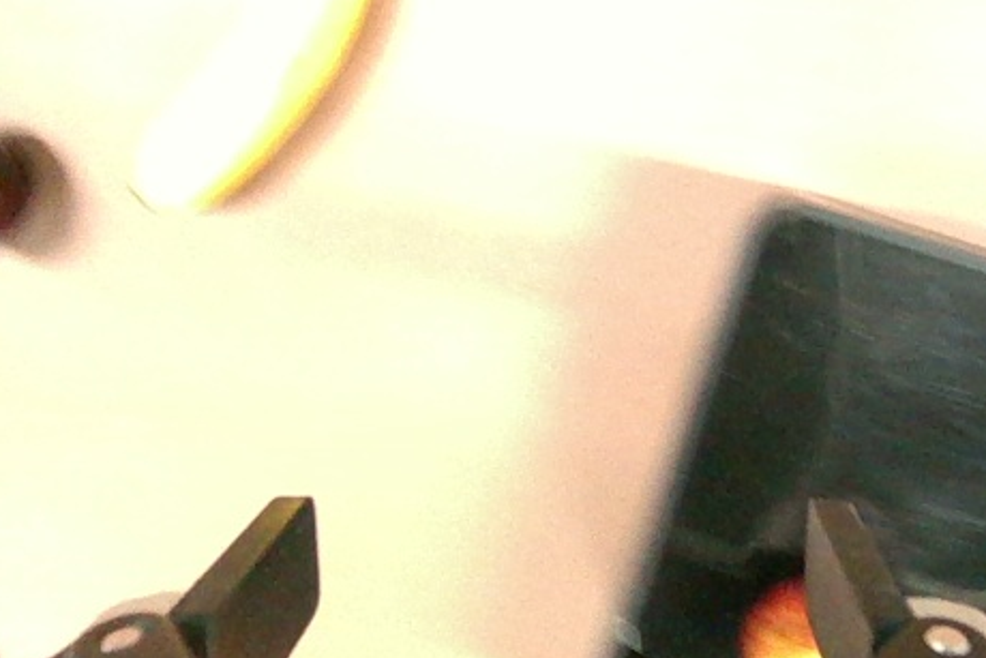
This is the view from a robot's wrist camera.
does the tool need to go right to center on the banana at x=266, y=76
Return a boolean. False
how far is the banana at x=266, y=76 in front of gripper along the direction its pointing Roughly 7.2 inches ahead of the tips.
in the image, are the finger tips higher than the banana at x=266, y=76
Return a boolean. False.
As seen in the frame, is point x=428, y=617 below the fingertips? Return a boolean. True.
